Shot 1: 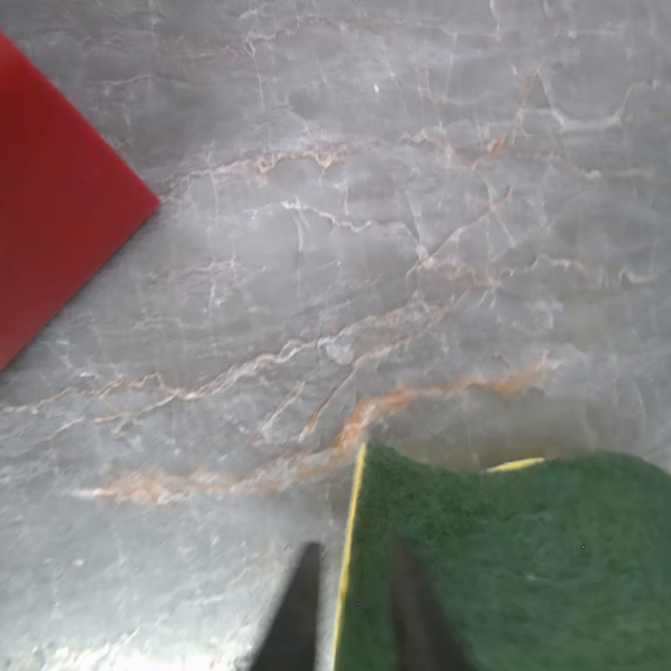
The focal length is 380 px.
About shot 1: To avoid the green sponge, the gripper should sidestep left.
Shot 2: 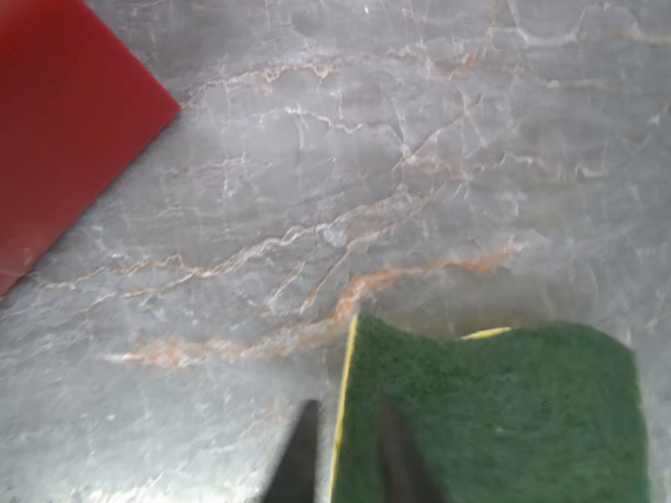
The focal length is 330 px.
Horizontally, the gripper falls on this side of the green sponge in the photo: left
